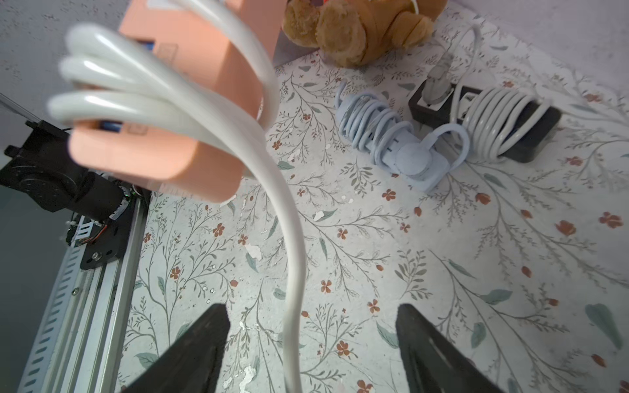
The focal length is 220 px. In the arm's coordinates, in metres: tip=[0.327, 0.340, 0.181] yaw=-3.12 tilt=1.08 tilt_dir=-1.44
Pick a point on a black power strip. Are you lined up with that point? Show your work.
Black power strip: pixel (504, 126)
Going straight down, the gripper lands at: (345, 338)
Error right in the image ≈ 0.193 m
Error up in the image ≈ 0.182 m
Image right, in the arm's axes = (cos(yaw), sin(yaw)) = (cos(-3.12), sin(-3.12)) = (-1.000, -0.022)
Image up, in the arm's axes = (-sin(yaw), cos(yaw)) = (0.022, -1.000)
Move = error right · image right + error up · image up = 0.193 · (-1.000, -0.022) + 0.182 · (0.022, -1.000) = (-0.189, -0.186) m
New position = tip + move = (0.327, 0.340) + (-0.189, -0.186) = (0.138, 0.154) m
Distance to move = √((-0.189)² + (-0.186)²) = 0.265 m
Lined up (within 0.02 m)? 0.265 ≥ 0.02, so no
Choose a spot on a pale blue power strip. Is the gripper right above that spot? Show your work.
Pale blue power strip: pixel (384, 135)
Going straight down, the gripper lands at: (345, 338)
Error right in the image ≈ 0.069 m
Error up in the image ≈ 0.197 m
Image right, in the arm's axes = (cos(yaw), sin(yaw)) = (cos(-3.12), sin(-3.12)) = (-1.000, -0.022)
Image up, in the arm's axes = (-sin(yaw), cos(yaw)) = (0.022, -1.000)
Move = error right · image right + error up · image up = 0.069 · (-1.000, -0.022) + 0.197 · (0.022, -1.000) = (-0.065, -0.199) m
New position = tip + move = (0.327, 0.340) + (-0.065, -0.199) = (0.262, 0.141) m
Distance to move = √((-0.065)² + (-0.199)²) = 0.209 m
Lined up (within 0.02 m)? 0.209 ≥ 0.02, so no
